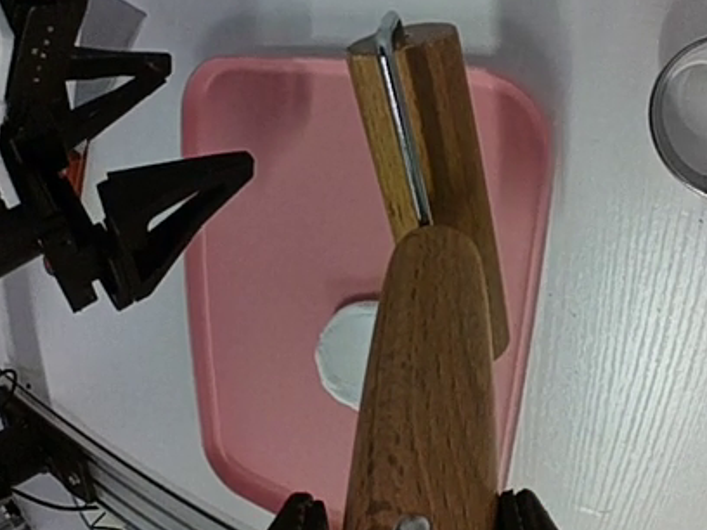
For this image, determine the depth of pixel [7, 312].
About 604 millimeters.
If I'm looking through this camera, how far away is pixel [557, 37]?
Around 233 millimeters.
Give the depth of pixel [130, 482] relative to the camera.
Somewhere near 525 millimeters.
